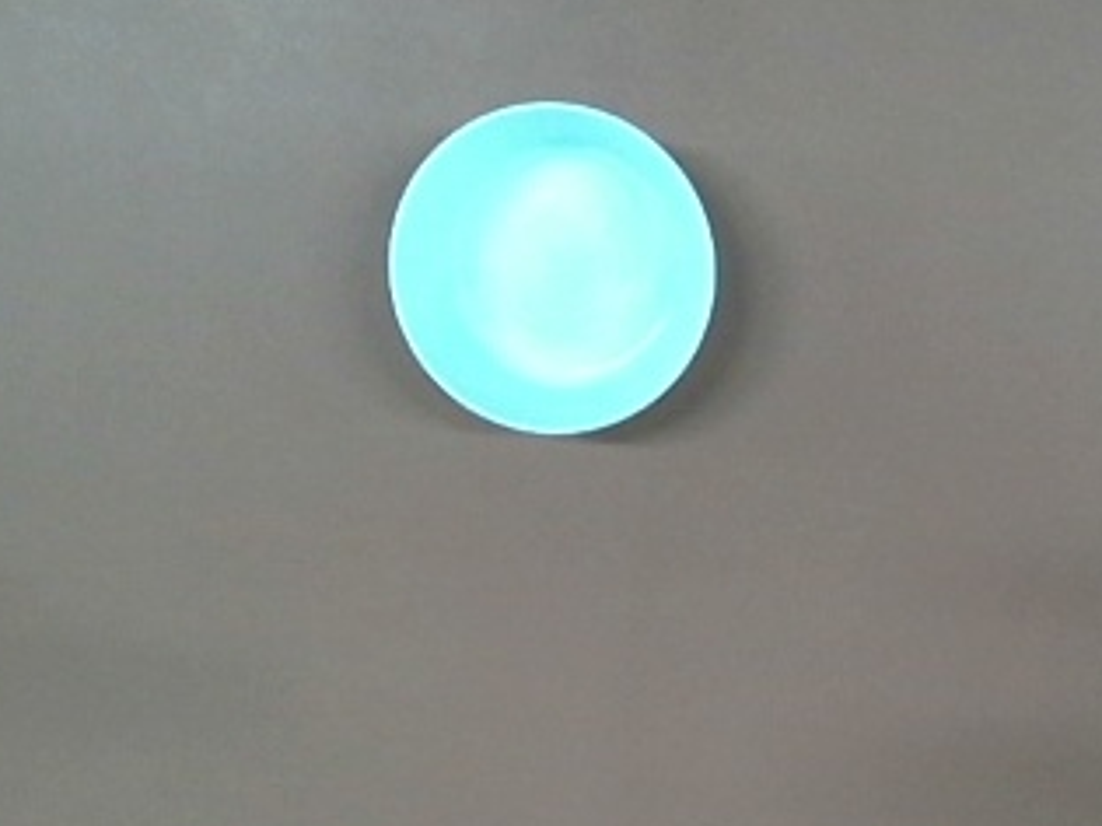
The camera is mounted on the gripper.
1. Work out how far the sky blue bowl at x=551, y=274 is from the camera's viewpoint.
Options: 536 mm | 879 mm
536 mm
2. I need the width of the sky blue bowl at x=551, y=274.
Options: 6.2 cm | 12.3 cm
12.3 cm
